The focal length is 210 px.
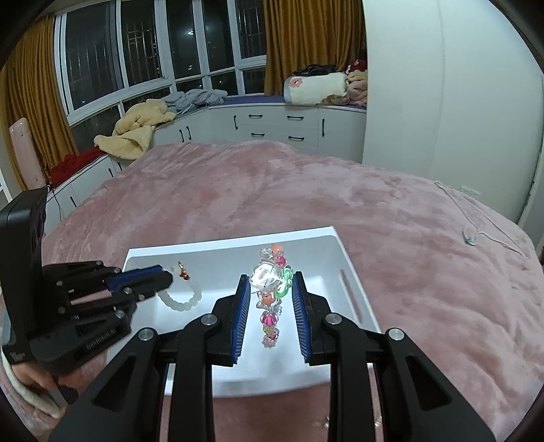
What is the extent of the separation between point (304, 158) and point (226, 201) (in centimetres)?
31.3

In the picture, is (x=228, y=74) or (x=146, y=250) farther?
(x=228, y=74)

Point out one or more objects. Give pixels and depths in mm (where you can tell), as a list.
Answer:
- colourful bead bracelet (272, 288)
- white bead bracelet (185, 305)
- slot handle (350, 292): 232 mm
- thin pale chain (469, 217)

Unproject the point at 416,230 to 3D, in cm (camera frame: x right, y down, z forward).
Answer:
(30.0, 0.9, 35.8)

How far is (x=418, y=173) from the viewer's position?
0.90 meters

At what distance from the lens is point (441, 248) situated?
1.017 feet

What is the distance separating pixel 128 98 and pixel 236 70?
1.24m

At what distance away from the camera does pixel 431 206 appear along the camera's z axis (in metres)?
0.40

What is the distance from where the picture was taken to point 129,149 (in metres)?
1.15

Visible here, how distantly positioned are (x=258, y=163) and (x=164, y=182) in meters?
0.33

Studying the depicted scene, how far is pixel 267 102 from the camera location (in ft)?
4.83

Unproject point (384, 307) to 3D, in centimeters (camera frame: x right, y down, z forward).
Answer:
(17.1, 12.4, 26.7)

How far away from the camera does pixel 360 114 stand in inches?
44.46

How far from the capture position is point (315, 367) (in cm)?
14.9

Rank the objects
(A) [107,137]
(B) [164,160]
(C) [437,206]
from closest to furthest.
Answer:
(C) [437,206], (B) [164,160], (A) [107,137]

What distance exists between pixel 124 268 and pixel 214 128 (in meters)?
1.91

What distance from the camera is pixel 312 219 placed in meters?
0.41

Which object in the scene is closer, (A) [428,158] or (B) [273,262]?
(B) [273,262]
